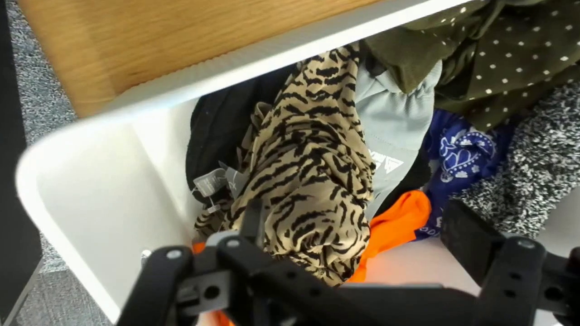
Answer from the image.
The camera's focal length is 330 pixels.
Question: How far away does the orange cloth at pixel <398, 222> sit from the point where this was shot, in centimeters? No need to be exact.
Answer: Roughly 35 centimeters

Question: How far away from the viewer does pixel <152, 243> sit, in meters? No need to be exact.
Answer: Roughly 0.22 meters

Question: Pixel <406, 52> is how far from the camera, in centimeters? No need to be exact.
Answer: Roughly 25 centimeters

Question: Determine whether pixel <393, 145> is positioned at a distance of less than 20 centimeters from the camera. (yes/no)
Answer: No

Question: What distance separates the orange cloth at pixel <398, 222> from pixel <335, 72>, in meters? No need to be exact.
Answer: Roughly 0.18 meters

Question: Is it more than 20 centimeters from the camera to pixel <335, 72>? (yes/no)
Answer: Yes

